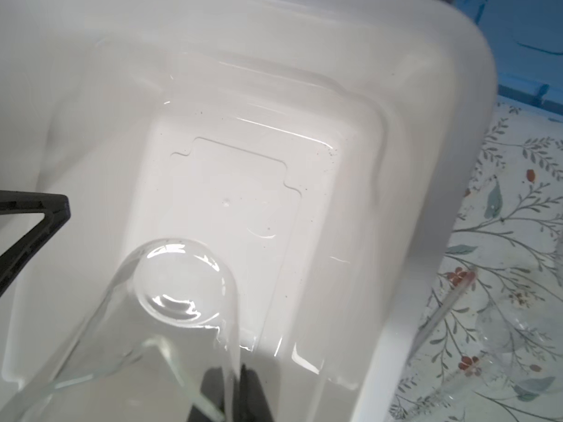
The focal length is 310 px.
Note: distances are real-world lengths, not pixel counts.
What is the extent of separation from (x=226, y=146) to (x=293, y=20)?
17.4 centimetres

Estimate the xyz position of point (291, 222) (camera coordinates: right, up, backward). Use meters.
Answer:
(0.006, -0.010, -0.292)

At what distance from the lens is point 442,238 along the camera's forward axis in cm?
12.5

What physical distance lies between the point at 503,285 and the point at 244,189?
237 millimetres

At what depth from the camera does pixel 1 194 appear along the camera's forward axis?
5.10 inches

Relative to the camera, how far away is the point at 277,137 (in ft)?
0.94

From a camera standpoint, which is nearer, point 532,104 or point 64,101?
point 64,101

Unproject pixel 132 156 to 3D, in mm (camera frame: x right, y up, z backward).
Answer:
(-142, 49, -275)

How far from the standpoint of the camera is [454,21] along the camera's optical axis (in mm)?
117

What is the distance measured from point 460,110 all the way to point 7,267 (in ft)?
0.69

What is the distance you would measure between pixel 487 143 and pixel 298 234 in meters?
0.17

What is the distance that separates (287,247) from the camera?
294 mm

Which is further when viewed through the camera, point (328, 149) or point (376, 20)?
point (328, 149)

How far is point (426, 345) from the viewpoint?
30.7 centimetres

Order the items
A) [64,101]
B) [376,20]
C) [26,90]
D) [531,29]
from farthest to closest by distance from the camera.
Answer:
[531,29]
[64,101]
[26,90]
[376,20]

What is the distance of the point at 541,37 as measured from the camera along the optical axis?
28.2 cm

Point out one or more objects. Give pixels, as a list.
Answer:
- clear beaker (169, 304)

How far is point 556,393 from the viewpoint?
1.004 feet
